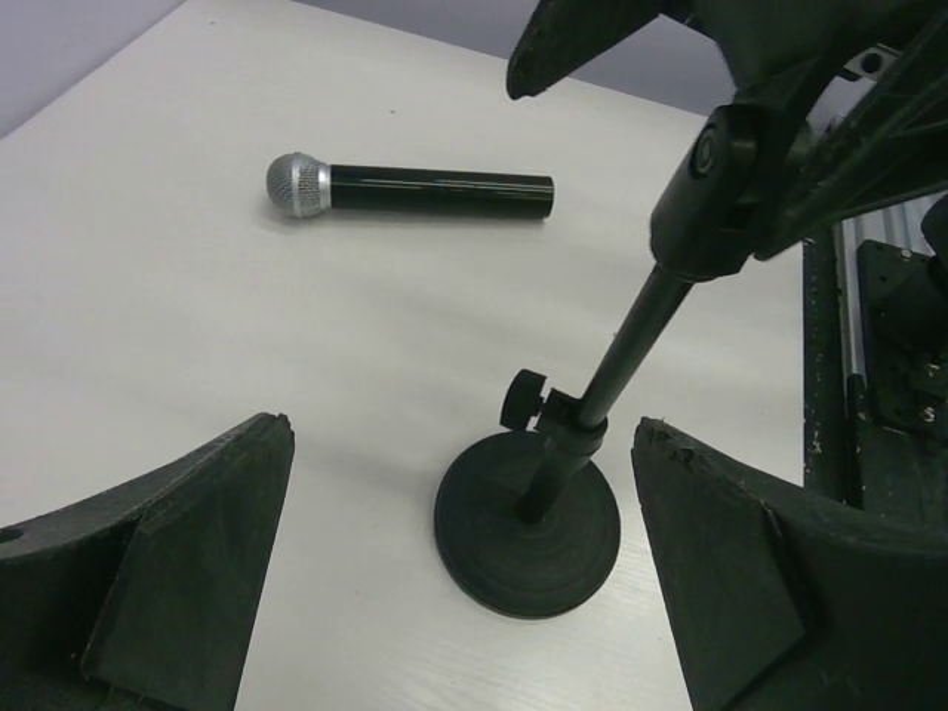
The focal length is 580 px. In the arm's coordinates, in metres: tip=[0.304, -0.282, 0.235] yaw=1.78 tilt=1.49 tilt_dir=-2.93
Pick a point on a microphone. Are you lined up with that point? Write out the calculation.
Microphone: pixel (307, 185)
Spot straight below the gripper: (441, 614)
Error right in the image: about -0.114 m
Error up in the image: about 0.297 m
Image right, in the arm's axes = (cos(yaw), sin(yaw)) = (cos(1.78), sin(1.78)) = (-0.208, 0.978)
Image up, in the arm's axes = (-sin(yaw), cos(yaw)) = (-0.978, -0.208)
Move = error right * image right + error up * image up = -0.114 * (-0.208, 0.978) + 0.297 * (-0.978, -0.208) = (-0.267, -0.173) m
Target = tip + move = (0.304, -0.282) + (-0.267, -0.173) = (0.037, -0.455) m
Distance to move = sqrt((-0.267)^2 + (-0.173)^2) = 0.318 m
Lined up (within 0.02 m)? 0.318 >= 0.02, so no
